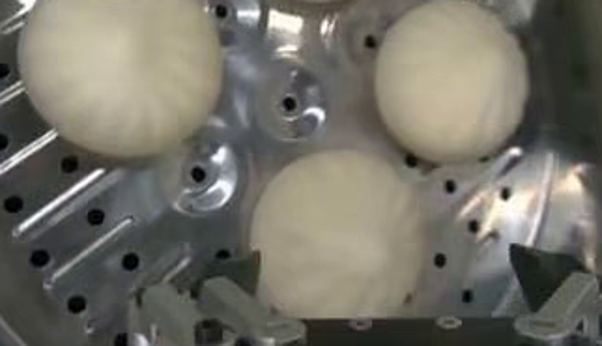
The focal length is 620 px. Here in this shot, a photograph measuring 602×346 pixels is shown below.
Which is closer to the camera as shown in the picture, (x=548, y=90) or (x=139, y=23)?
(x=139, y=23)

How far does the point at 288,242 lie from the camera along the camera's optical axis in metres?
0.259

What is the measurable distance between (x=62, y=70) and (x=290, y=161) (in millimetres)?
100

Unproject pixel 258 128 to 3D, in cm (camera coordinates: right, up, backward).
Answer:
(-1.8, 2.0, -27.4)

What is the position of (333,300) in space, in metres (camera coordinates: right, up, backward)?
(0.014, -0.051, -0.259)

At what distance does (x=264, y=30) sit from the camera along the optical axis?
10.91 inches

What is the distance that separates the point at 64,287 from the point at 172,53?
0.326 ft

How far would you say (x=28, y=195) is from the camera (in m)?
0.250

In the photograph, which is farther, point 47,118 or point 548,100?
point 548,100

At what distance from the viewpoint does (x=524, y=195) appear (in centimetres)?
28.8

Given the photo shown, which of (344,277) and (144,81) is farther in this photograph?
(344,277)

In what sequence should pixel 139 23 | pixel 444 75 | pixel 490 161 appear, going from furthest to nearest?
1. pixel 490 161
2. pixel 444 75
3. pixel 139 23

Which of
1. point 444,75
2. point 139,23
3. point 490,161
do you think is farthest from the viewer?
point 490,161

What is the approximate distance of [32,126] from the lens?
0.829 ft

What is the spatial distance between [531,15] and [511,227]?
10.0cm

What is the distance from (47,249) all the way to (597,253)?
0.721 ft

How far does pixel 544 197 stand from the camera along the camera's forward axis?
0.923ft

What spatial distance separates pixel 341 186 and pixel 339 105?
0.051 m

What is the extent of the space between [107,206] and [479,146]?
0.514 ft

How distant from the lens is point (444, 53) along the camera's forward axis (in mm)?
255

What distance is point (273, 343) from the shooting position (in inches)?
5.94

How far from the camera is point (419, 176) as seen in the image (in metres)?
0.288

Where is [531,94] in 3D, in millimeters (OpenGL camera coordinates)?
(109, 37, -280)
